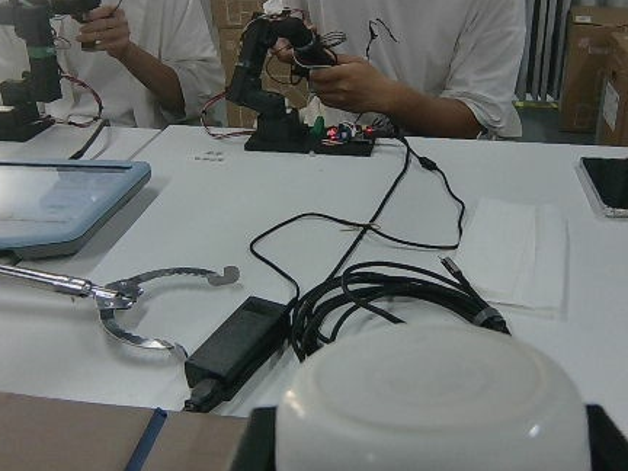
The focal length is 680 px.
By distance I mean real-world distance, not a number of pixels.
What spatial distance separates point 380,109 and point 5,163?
64.5cm

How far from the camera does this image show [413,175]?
0.96 m

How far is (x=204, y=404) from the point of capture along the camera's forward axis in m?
0.57

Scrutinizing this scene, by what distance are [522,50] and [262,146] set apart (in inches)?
24.36

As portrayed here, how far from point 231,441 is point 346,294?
261 millimetres

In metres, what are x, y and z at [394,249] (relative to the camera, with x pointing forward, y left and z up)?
(0.794, -0.095, -0.016)

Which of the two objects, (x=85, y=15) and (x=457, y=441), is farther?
(x=85, y=15)

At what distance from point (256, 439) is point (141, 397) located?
500 mm

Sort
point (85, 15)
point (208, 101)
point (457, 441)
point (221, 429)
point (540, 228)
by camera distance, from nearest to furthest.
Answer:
point (457, 441)
point (221, 429)
point (540, 228)
point (85, 15)
point (208, 101)

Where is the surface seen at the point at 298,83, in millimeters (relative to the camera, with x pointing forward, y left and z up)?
(1282, 29, 290)

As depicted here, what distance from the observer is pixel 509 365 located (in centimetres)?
13.0

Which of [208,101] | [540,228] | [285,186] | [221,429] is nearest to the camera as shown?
[221,429]

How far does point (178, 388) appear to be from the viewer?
2.024 ft

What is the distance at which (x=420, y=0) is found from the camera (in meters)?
1.26

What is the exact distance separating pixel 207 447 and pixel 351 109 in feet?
3.00

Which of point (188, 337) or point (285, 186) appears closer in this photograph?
point (188, 337)

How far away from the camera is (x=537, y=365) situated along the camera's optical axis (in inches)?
5.07

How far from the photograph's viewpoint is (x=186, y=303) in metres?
0.72

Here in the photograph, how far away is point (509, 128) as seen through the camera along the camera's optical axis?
138.7 centimetres

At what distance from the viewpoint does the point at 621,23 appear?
2692mm

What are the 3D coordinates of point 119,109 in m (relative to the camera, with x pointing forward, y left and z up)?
(1.470, 0.412, 0.269)

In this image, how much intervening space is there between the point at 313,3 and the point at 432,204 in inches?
25.95

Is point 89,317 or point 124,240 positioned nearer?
point 89,317
